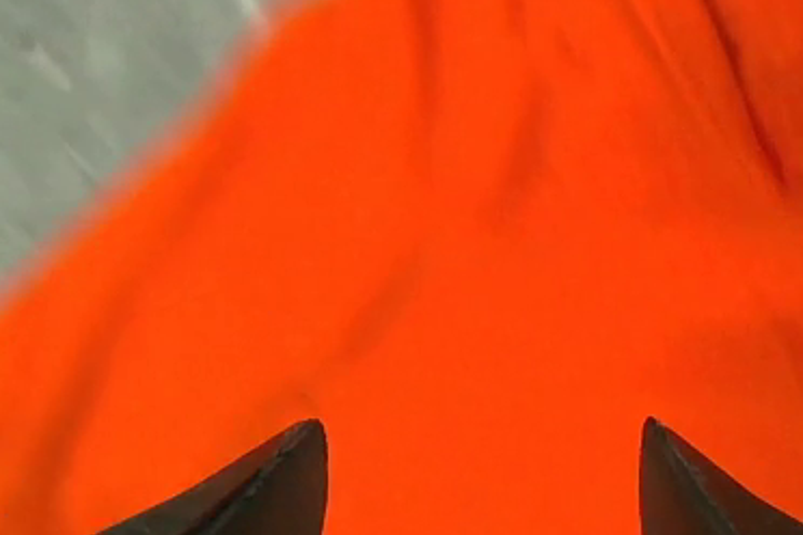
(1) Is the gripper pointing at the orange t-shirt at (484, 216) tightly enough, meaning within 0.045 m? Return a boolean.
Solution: false
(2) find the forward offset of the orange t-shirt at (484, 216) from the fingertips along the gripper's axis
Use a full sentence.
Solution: The fingertips would come level with the orange t-shirt at (484, 216) after a forward move of 5.3 in.
